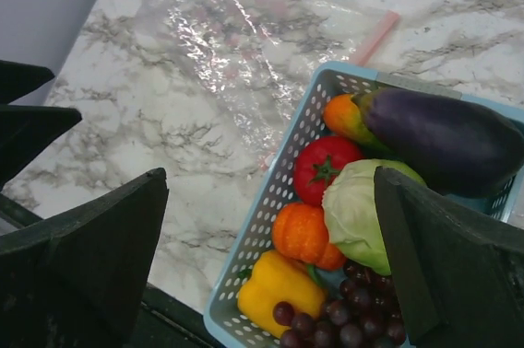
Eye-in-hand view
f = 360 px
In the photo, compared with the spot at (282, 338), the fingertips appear higher.
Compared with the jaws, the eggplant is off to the right.
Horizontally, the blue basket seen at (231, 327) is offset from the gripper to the left.
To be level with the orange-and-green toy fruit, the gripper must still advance 175mm.
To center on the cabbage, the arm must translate right.
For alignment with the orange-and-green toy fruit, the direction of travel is right.
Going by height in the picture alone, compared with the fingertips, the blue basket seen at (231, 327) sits lower.
